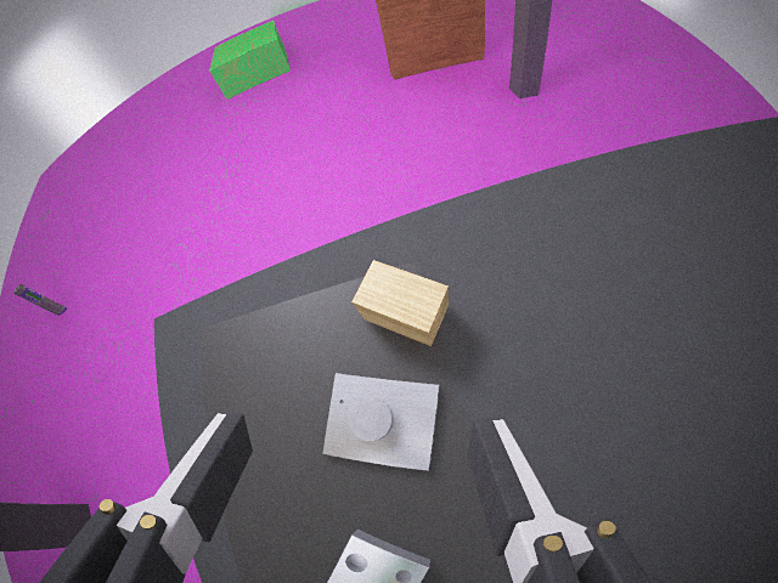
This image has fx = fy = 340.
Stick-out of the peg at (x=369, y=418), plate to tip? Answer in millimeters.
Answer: 13 mm
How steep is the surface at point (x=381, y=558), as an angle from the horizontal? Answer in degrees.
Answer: 1°
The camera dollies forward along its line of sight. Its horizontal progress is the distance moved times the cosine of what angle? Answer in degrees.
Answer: 66°
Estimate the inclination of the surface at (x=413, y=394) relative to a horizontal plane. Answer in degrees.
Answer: 0°
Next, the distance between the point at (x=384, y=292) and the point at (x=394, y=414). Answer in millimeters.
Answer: 113 mm
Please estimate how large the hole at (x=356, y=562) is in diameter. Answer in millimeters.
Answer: 21 mm
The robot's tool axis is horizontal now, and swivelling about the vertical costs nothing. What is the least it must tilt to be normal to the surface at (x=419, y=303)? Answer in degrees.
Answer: 90°
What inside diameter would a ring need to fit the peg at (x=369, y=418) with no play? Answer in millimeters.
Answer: 40 mm
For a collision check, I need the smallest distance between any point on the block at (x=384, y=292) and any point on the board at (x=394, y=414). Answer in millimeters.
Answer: 38 mm
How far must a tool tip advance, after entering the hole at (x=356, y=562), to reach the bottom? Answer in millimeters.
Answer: 14 mm
